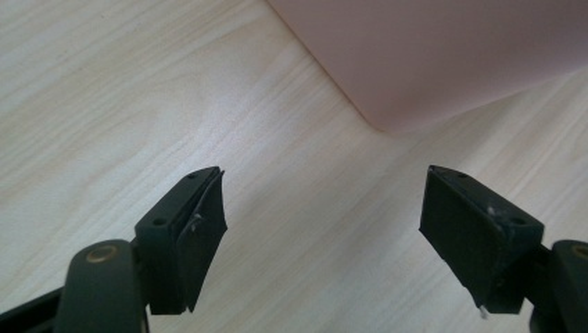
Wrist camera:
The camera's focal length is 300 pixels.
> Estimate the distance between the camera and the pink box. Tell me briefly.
Approximately 12.5 cm.
